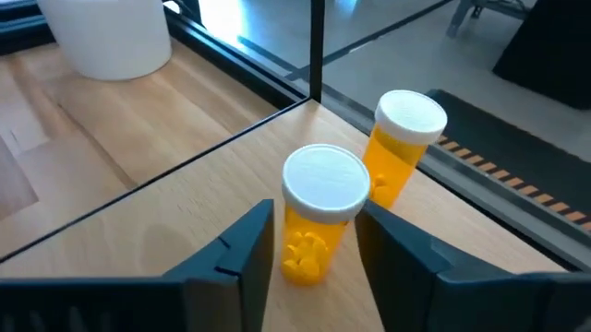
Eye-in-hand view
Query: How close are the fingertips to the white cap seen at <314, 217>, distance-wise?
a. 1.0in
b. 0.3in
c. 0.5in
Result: a
